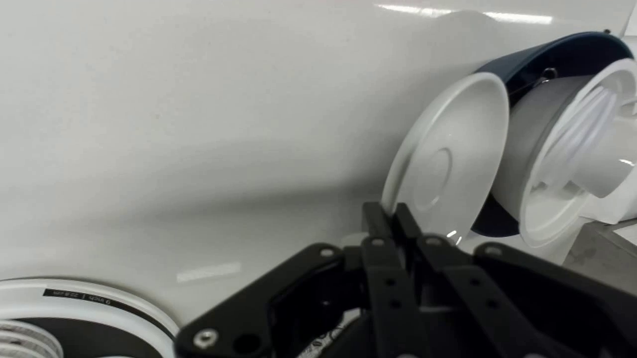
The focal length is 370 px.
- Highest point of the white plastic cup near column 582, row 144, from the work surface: 9.3 centimetres
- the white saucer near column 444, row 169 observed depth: 22.4 centimetres
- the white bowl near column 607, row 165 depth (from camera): 27.0 centimetres
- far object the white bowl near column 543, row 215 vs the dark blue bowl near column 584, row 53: The white bowl
